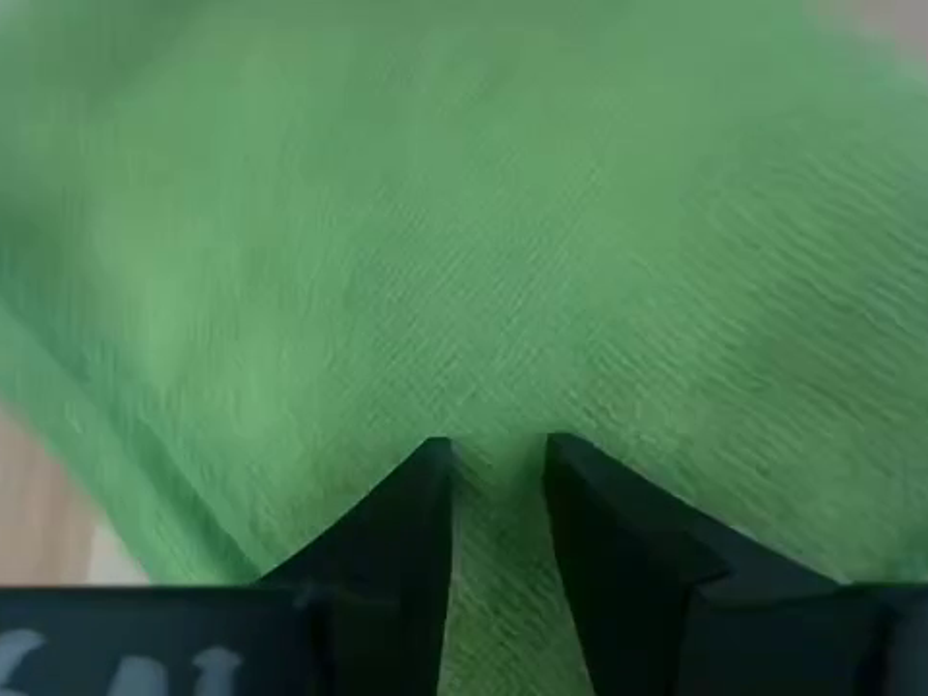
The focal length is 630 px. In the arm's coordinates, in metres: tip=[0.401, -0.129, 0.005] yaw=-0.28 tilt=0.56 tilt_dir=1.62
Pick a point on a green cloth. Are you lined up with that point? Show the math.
Green cloth: pixel (493, 507)
Where the gripper would land: (494, 463)
Error right in the image ≈ 0.000 m
Error up in the image ≈ -0.007 m
Image right, in the arm's axes = (cos(yaw), sin(yaw)) = (cos(-0.28), sin(-0.28)) = (0.961, -0.276)
Image up, in the arm's axes = (-sin(yaw), cos(yaw)) = (0.276, 0.961)
Move = error right · image right + error up · image up = 0.000 · (0.961, -0.276) + (-0.007) · (0.276, 0.961) = (-0.002, -0.007) m
Target = tip + move = (0.401, -0.129) + (-0.002, -0.007) = (0.399, -0.136) m
Length of the move = √((-0.002)² + (-0.007)²) = 0.007 m
Lined up (within 0.02 m)? 0.007 < 0.02, so yes
